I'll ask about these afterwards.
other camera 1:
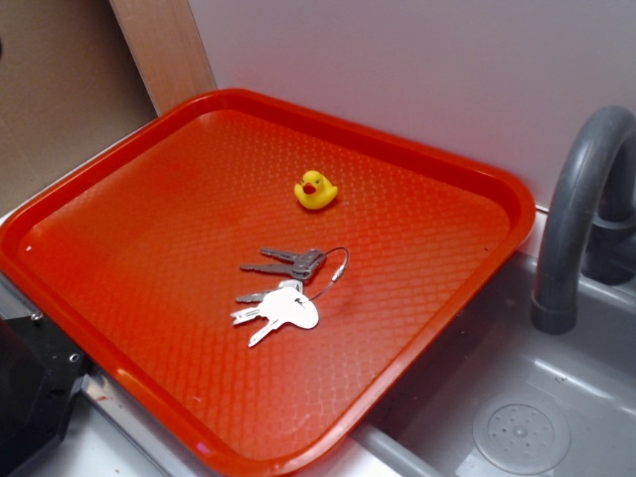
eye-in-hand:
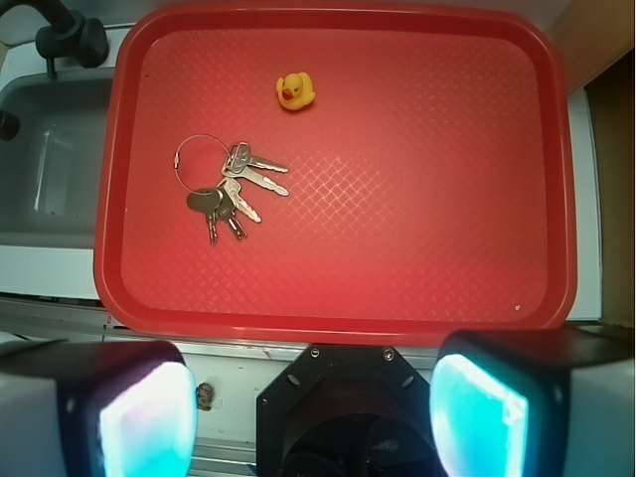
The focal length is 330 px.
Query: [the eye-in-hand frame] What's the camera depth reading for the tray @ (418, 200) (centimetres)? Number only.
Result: 28.5
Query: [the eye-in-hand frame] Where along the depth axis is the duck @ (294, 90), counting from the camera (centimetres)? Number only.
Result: 27.4
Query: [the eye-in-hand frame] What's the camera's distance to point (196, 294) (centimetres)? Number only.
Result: 28.7
